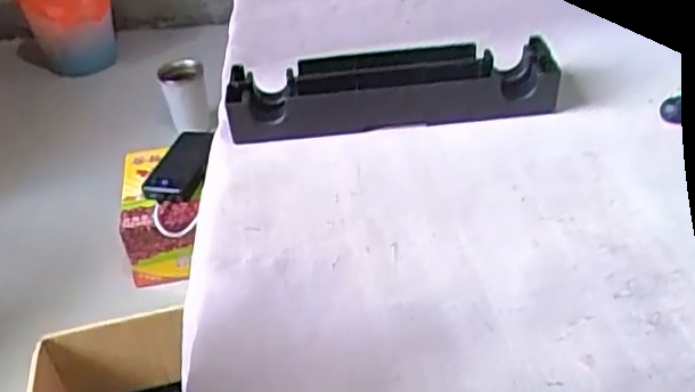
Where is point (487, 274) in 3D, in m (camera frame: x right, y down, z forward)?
(0.064, 0.036, 0.324)

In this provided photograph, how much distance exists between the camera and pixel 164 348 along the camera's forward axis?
2.643 feet

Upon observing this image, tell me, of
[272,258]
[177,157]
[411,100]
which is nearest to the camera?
[272,258]

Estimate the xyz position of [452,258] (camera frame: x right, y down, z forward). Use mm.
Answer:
(50, 30, 336)

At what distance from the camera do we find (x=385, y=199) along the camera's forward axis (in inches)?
14.97

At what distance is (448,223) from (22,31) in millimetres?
1808

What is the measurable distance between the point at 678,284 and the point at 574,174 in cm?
8.7

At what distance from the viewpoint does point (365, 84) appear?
0.43m

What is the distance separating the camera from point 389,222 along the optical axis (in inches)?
14.38

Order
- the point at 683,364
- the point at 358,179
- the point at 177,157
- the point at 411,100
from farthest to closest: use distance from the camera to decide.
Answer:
the point at 177,157 → the point at 411,100 → the point at 358,179 → the point at 683,364

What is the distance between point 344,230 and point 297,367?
8.8 centimetres

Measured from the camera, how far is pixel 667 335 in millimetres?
292

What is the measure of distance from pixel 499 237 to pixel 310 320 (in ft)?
0.34

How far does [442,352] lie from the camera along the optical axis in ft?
0.96

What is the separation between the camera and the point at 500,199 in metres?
0.37

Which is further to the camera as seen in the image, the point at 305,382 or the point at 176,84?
the point at 176,84

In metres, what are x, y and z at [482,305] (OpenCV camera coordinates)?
(0.059, 0.048, 0.308)

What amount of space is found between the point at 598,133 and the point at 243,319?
233 millimetres

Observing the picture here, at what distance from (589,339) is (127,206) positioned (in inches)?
36.69

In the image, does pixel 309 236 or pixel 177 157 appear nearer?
pixel 309 236

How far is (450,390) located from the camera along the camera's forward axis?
0.28m

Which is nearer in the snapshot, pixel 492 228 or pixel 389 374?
pixel 389 374

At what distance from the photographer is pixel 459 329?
0.30 m
